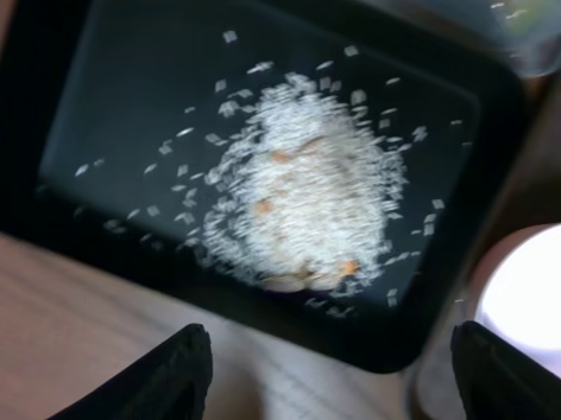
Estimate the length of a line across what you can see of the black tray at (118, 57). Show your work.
Real size ≈ 27.3 cm
Edges: (5, 49), (475, 229)
Size in pixels = √((475 - 5)² + (229 - 49)²) = 503 px
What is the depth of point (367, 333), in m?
0.26
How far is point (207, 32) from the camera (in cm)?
23.4
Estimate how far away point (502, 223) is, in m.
0.25
